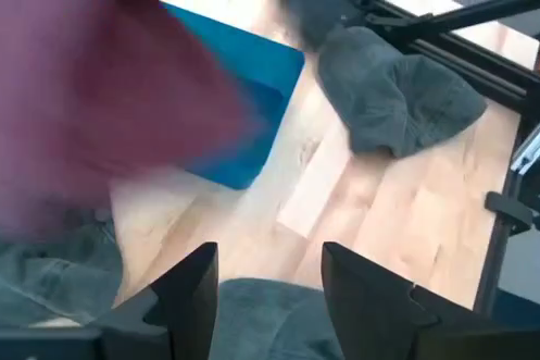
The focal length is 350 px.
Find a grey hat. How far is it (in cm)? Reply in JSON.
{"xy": [406, 103], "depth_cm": 48.7}
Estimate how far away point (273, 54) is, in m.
0.47
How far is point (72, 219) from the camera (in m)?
0.39
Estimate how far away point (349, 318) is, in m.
0.09
